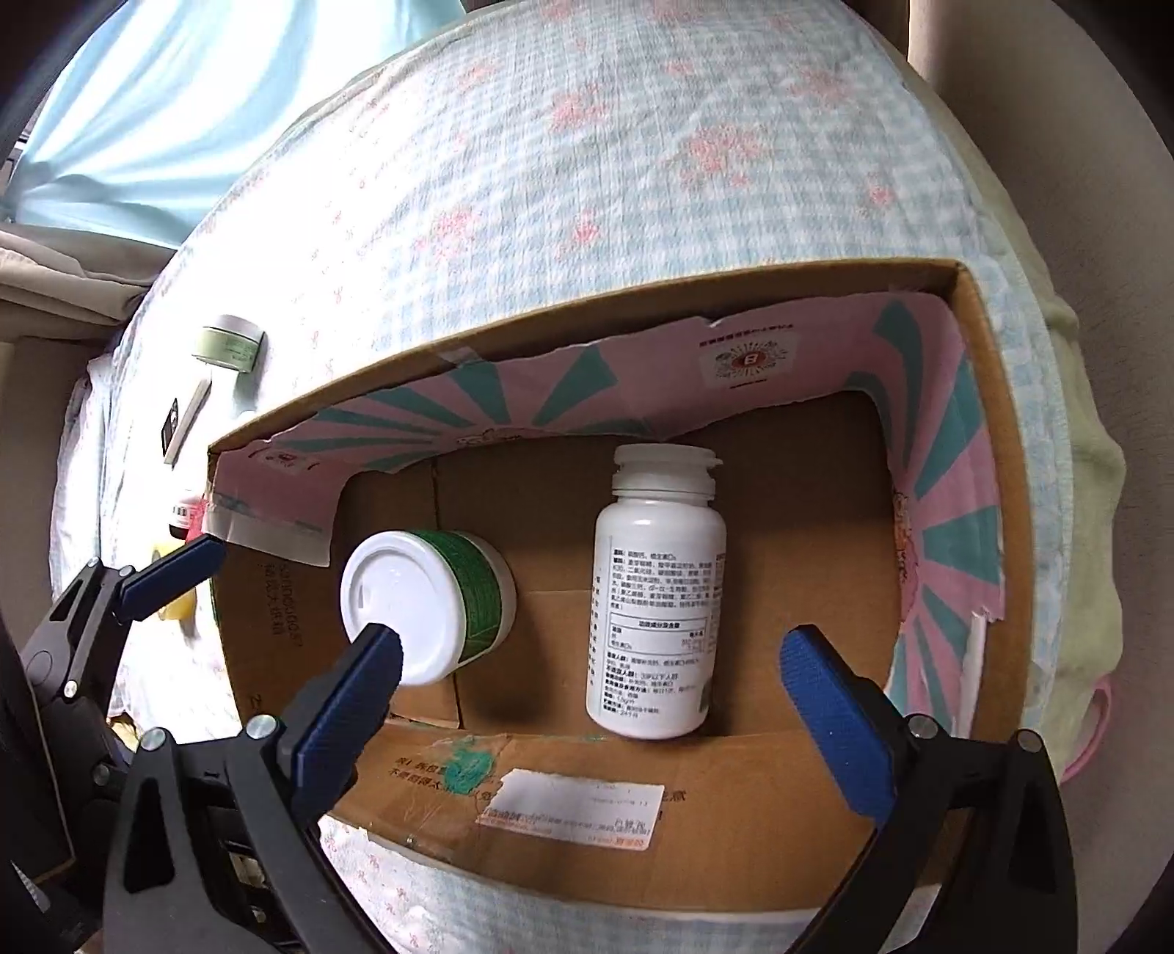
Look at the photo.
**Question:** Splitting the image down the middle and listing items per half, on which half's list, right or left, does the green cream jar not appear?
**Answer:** right

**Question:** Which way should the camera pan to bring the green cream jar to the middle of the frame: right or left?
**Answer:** left

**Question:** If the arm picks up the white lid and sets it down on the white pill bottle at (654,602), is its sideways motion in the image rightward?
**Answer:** yes

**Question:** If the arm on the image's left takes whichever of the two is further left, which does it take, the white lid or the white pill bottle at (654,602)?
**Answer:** the white lid

